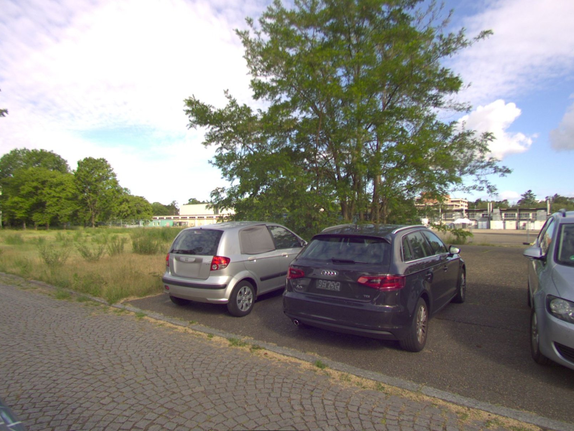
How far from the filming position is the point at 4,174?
72.5m

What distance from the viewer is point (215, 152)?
10.6 m

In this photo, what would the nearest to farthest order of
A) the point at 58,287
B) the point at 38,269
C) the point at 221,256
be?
the point at 221,256, the point at 58,287, the point at 38,269

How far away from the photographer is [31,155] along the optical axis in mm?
76449

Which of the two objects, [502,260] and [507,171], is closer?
[502,260]

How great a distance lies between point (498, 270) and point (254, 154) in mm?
7204

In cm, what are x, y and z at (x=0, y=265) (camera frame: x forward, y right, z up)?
(1179, -982, -165)

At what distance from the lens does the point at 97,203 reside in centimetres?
5477

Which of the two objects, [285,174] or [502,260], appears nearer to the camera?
[285,174]

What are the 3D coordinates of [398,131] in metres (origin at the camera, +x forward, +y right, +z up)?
(10.17, 3.11, 2.28)

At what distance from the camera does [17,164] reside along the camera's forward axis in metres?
73.5

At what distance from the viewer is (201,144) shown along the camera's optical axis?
9.80 meters

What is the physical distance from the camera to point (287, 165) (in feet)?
31.9

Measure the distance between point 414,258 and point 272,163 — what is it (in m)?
6.03

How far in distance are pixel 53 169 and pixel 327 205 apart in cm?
8535

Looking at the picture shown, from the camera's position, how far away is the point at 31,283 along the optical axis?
8.93 metres

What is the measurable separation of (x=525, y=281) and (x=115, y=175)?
194ft

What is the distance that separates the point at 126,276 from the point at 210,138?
4.31m

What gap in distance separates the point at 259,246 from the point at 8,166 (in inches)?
3554

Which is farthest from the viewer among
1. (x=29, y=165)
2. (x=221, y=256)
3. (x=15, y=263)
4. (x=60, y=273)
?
(x=29, y=165)

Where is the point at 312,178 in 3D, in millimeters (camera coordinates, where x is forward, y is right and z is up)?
(10862, 748, 1091)

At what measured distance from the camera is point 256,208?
10763 mm

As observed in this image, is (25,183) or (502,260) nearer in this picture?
(502,260)
